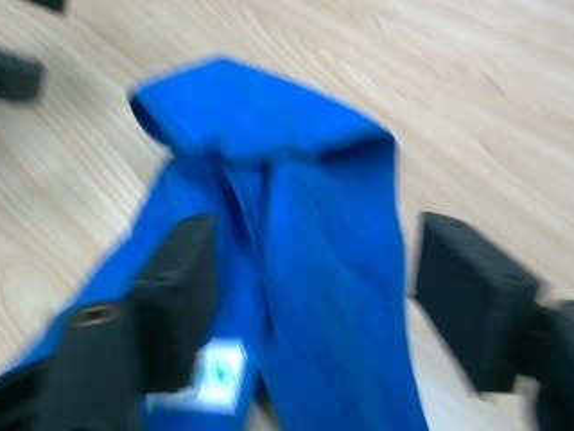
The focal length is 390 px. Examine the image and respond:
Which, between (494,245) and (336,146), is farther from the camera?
(336,146)

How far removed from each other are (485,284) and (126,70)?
0.276 m

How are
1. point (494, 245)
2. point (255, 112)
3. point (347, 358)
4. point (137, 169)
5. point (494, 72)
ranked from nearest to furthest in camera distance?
point (494, 245) < point (347, 358) < point (255, 112) < point (137, 169) < point (494, 72)

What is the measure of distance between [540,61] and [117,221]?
29.3 cm

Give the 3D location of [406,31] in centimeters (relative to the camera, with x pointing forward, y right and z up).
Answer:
(29.1, 8.9, 13.8)

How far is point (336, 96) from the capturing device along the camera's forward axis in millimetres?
253

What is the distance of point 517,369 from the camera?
0.072m

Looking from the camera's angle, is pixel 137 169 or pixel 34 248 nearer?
pixel 34 248

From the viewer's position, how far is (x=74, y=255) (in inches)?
7.58

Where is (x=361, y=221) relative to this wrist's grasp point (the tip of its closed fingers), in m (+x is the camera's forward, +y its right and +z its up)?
(0.073, 0.027, 0.003)

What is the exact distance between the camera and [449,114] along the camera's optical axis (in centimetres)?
24.2

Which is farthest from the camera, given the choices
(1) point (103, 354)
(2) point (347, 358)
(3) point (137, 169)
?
(3) point (137, 169)

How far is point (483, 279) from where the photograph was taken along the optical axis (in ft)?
0.232

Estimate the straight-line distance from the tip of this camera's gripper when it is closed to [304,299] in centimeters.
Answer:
4.0

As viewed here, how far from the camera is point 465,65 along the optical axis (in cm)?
26.8

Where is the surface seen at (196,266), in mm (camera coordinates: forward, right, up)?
(79, -18, -10)

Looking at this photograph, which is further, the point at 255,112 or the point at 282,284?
the point at 255,112

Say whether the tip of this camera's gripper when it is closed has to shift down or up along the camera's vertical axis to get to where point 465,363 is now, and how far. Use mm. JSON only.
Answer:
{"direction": "down", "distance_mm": 23}

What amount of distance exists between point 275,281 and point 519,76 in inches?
9.03

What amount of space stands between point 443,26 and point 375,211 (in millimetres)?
190

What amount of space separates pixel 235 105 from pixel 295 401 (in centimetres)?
13.1

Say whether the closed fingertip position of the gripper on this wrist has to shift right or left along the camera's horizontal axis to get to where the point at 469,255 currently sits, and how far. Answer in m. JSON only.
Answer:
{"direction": "right", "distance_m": 0.027}

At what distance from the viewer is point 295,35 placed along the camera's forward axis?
0.955 ft

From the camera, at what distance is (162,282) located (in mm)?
68

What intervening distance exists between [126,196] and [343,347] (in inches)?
5.58

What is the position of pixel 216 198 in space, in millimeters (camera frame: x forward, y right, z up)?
(169, -31, 7)

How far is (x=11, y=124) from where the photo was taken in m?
0.245
